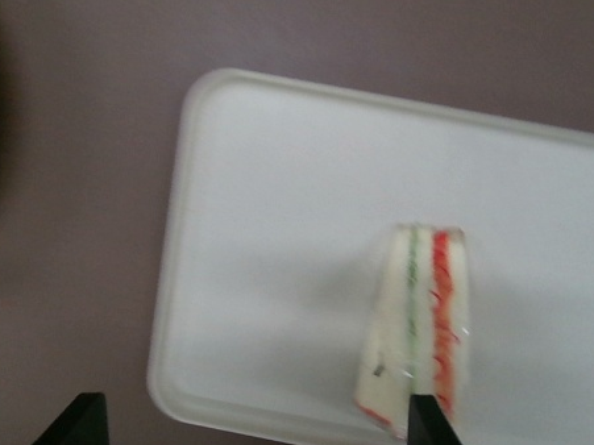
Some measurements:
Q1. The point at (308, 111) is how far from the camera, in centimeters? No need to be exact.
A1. ~36cm.

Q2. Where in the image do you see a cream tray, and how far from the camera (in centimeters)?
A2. (270, 244), 38cm

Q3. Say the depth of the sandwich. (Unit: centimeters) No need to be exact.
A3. ~38cm.

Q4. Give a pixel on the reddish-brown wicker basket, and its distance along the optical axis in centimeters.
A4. Not in this picture.

